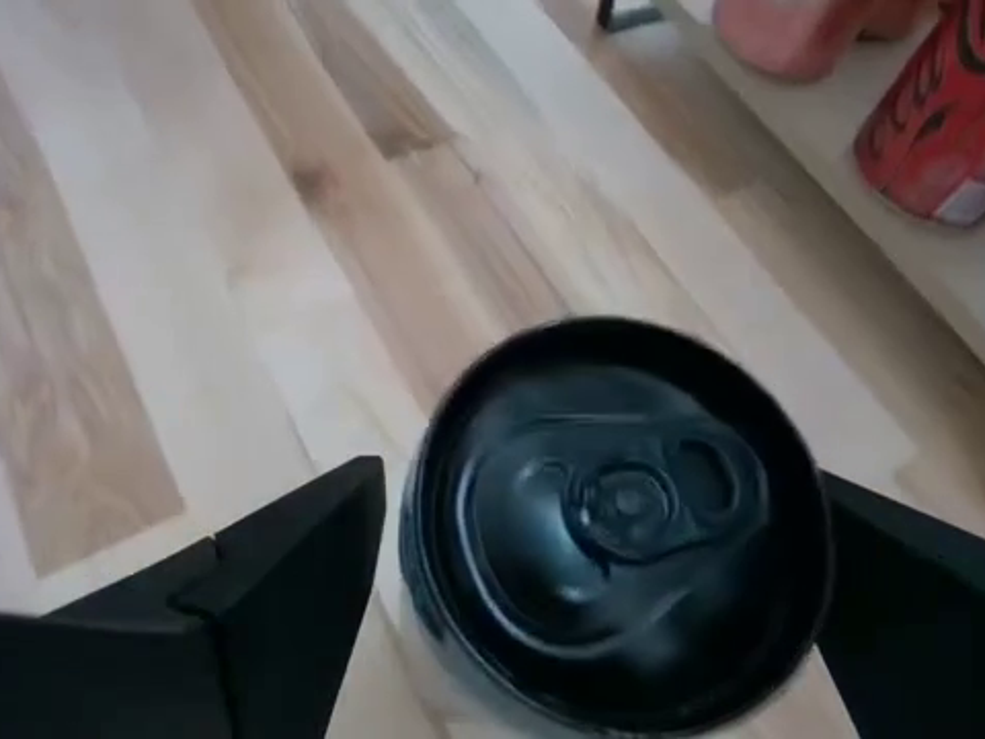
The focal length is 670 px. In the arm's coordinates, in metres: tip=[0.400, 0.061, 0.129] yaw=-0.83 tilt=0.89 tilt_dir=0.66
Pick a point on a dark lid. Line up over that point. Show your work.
Dark lid: pixel (618, 491)
Where the gripper would land: (582, 486)
Error right in the image ≈ 0.002 m
Error up in the image ≈ -0.007 m
Image right, in the arm's axes = (cos(yaw), sin(yaw)) = (cos(-0.83), sin(-0.83)) = (0.675, -0.738)
Image up, in the arm's axes = (-sin(yaw), cos(yaw)) = (0.738, 0.675)
Move = error right * image right + error up * image up = 0.002 * (0.675, -0.738) + (-0.007) * (0.738, 0.675) = (-0.004, -0.006) m
New position = tip + move = (0.400, 0.061) + (-0.004, -0.006) = (0.396, 0.055) m
Distance to move = sqrt((-0.004)^2 + (-0.006)^2) = 0.007 m
Lined up already (within 0.02 m)? 0.007 < 0.02, so yes
